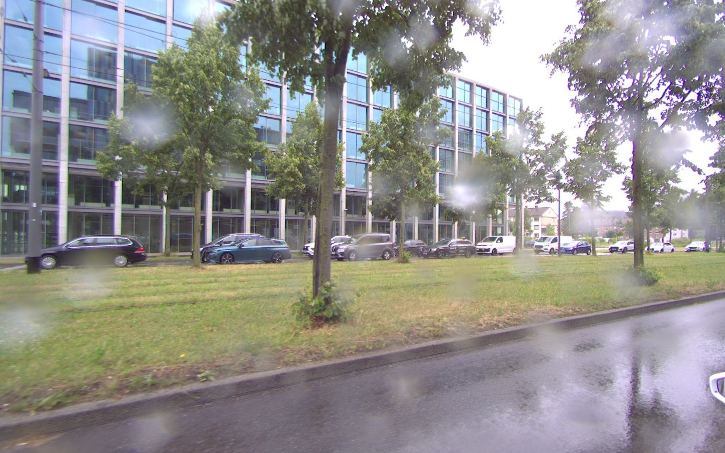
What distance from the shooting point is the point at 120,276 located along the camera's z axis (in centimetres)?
1205

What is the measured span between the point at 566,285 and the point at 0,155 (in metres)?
39.1

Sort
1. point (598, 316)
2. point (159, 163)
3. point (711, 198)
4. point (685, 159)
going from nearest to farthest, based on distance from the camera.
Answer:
point (598, 316), point (685, 159), point (159, 163), point (711, 198)

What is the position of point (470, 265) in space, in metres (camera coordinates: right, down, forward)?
(4.80, 1.69, 16.64)

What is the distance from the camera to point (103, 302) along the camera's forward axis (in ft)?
24.0

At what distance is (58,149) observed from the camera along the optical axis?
30822 millimetres

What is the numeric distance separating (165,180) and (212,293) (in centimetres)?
1989

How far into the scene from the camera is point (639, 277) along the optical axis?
1030 cm

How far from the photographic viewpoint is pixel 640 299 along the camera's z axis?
26.3ft

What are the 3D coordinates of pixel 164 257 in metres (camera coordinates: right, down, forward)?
(-12.51, 1.91, 23.76)

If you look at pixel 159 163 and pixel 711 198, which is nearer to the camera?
pixel 159 163

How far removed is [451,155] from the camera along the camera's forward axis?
54.7m

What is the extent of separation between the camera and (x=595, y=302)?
7336 millimetres

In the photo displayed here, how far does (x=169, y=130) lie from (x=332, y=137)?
34.2 feet

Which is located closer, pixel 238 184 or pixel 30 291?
pixel 30 291

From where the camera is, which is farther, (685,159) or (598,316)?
(685,159)

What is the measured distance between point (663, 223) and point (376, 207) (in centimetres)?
6098

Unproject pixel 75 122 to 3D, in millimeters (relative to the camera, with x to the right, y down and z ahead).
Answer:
(-24058, -8338, 31535)

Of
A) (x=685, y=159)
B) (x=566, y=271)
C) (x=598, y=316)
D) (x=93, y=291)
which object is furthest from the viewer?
(x=566, y=271)

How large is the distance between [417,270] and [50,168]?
32.8 metres

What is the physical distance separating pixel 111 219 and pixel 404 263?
30.0 metres

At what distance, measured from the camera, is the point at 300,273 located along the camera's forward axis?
13.1 meters

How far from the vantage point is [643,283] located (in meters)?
9.98
